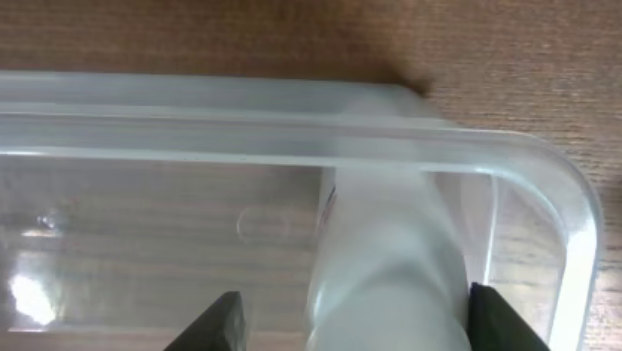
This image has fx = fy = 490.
* **end effector approach distance the container at column 88, row 199:** 9 centimeters
* **lateral move to align with the container at column 88, row 199:** left: 10 centimeters
